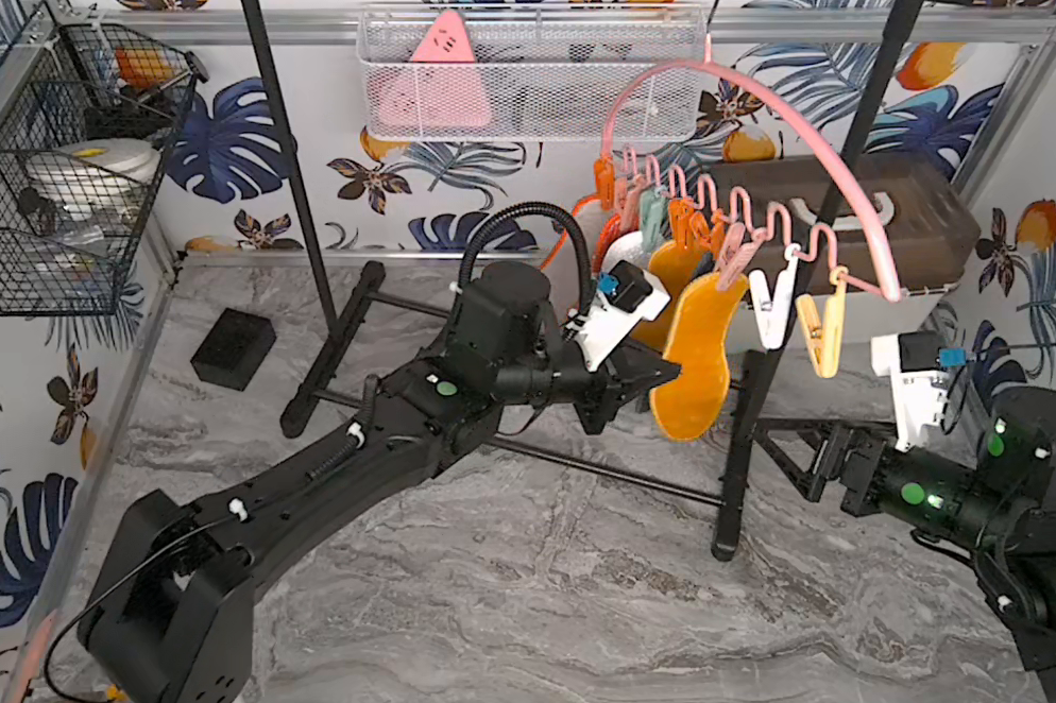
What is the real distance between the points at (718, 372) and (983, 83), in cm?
63.1
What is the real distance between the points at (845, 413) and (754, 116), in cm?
42.1
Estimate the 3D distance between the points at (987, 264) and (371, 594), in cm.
94.6
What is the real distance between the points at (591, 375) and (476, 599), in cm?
36.1
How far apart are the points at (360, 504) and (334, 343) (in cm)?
57.9
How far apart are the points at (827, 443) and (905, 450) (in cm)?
6.4
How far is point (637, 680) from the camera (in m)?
0.847
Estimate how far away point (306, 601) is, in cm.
90.2
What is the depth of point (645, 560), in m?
0.932
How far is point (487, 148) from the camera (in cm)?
113.4
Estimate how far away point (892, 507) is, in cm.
59.3
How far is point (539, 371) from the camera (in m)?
0.670
